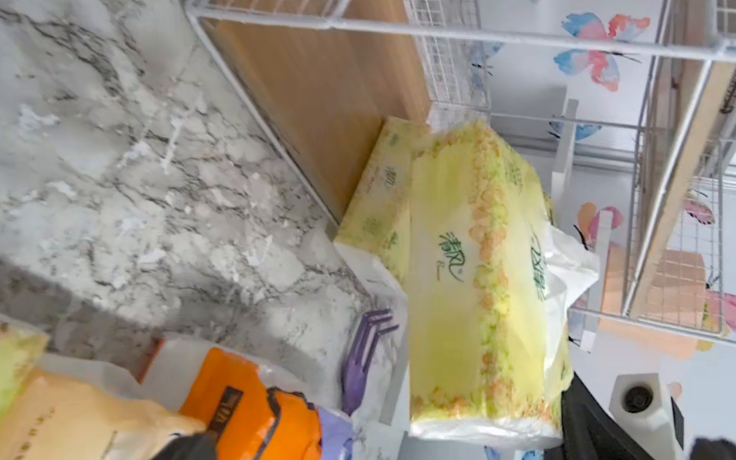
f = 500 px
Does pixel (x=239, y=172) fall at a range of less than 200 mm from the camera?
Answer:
no
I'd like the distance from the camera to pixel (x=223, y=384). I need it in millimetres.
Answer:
264 mm
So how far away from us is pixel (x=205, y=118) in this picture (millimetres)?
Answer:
282 mm
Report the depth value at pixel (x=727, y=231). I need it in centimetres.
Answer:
74 cm
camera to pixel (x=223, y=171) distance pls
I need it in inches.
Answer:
12 in
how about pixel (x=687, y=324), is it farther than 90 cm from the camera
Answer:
no
